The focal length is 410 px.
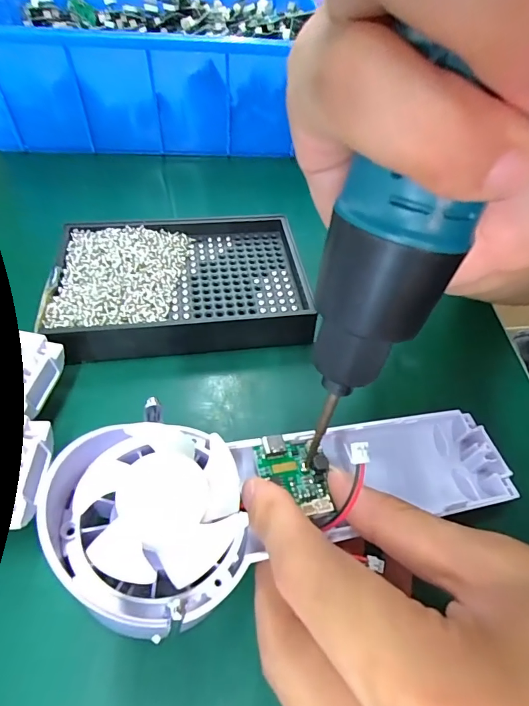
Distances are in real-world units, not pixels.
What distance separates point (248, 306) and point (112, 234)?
0.301 ft

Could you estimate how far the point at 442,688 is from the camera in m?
0.072

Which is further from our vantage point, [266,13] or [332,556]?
[266,13]

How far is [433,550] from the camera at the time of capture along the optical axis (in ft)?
0.391

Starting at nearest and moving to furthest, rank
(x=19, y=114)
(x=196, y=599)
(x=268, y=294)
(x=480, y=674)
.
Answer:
(x=480, y=674)
(x=196, y=599)
(x=268, y=294)
(x=19, y=114)

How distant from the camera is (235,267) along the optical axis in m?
0.246

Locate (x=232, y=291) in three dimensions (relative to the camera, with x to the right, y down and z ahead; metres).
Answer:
(-0.019, -0.035, 0.234)

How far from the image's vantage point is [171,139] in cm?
33.6

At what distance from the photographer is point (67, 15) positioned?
1.242 feet

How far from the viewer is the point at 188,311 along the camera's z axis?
0.222 meters

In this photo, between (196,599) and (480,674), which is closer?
(480,674)

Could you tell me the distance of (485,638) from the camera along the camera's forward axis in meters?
0.081

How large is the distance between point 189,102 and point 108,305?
0.202 meters

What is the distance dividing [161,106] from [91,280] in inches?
7.05

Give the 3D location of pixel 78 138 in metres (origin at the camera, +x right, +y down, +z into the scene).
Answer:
(-0.149, -0.171, 0.328)

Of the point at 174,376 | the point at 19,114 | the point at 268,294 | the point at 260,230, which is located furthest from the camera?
the point at 19,114

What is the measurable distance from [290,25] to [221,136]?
3.84 inches

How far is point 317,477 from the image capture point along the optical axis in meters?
0.157

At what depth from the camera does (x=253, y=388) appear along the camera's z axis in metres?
0.210

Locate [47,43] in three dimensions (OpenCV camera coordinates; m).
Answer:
(-0.143, -0.204, 0.271)

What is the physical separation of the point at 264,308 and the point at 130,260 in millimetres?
80

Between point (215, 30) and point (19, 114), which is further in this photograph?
point (215, 30)
